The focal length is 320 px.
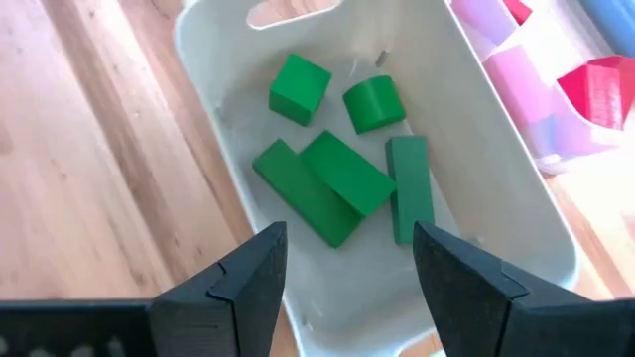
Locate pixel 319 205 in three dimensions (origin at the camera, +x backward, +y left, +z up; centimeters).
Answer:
(-20.3, 0.3, -1.7)

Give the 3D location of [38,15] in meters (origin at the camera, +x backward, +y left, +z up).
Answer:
(-0.215, 0.193, 0.110)

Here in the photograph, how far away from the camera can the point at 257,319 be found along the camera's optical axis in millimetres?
72

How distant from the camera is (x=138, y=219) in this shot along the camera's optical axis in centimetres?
20.0

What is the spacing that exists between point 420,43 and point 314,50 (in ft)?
0.233

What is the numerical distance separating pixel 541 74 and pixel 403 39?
92mm

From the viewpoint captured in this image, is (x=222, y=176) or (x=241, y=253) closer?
(x=241, y=253)

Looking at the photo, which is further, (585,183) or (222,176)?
(585,183)

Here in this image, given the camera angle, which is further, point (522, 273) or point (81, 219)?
point (81, 219)

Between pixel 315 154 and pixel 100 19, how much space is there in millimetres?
177

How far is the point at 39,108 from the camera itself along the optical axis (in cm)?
20.3

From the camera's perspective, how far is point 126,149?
0.207 m

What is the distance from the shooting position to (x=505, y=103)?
249mm

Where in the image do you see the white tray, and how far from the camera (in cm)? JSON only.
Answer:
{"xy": [516, 223], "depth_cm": 18.0}

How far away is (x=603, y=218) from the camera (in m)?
0.260

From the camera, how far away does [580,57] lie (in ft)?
0.930

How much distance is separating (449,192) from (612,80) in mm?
152

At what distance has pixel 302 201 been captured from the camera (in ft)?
0.661
